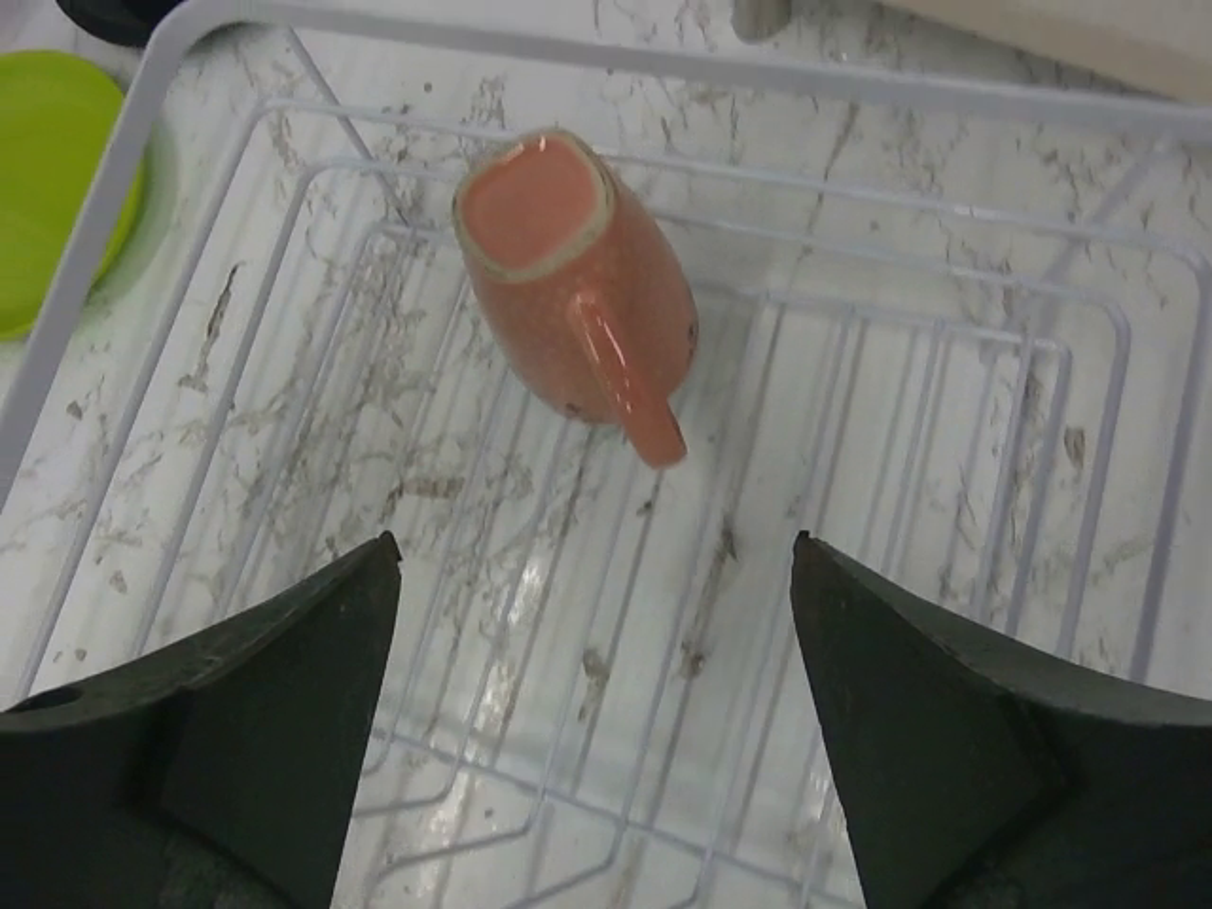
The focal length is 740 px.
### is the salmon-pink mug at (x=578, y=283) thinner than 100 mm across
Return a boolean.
True

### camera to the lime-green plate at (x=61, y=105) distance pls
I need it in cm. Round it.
36 cm.

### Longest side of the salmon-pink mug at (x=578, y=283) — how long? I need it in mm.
100 mm.

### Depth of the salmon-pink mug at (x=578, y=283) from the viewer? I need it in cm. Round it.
19 cm.

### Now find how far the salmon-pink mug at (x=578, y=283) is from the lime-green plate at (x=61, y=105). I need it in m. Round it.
0.33 m.

